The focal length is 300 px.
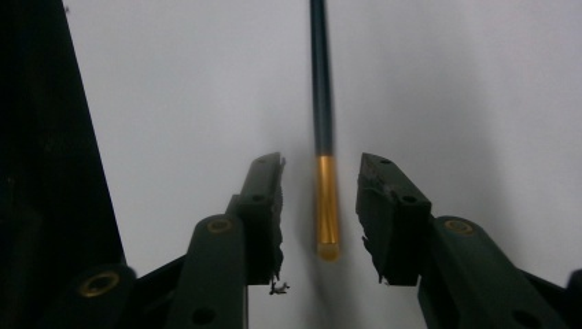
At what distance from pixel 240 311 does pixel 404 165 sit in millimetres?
98

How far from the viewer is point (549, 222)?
0.394 ft

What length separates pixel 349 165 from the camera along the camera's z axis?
127 mm

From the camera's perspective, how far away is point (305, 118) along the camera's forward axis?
130 millimetres

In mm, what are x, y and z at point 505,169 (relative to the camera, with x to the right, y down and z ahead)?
(89, 2, 122)

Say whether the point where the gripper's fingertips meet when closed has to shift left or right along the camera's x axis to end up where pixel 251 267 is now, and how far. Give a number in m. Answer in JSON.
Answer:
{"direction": "left", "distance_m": 0.019}

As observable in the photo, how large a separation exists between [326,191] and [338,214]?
0.012 metres

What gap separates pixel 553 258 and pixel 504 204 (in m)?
0.028

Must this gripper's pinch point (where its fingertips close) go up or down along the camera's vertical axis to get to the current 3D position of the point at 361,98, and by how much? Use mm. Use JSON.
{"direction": "up", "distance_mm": 35}

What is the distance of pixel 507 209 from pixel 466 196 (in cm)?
1.7

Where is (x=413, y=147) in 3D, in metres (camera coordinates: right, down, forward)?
(0.052, -0.007, 0.125)

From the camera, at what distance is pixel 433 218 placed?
0.073 meters

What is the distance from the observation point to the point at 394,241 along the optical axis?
0.243 feet

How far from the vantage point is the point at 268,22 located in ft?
0.433

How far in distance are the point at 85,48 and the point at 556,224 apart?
21.9 centimetres

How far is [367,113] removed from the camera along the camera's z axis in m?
0.127

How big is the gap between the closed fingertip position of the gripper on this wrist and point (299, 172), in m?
0.018

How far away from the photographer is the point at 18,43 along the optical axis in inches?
5.46

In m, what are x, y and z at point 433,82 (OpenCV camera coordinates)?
(0.060, -0.034, 0.125)

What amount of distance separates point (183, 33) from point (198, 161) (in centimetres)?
5.9

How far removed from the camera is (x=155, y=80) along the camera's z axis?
0.136 metres

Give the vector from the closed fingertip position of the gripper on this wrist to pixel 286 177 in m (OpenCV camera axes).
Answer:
(-0.011, -0.001, 0.017)
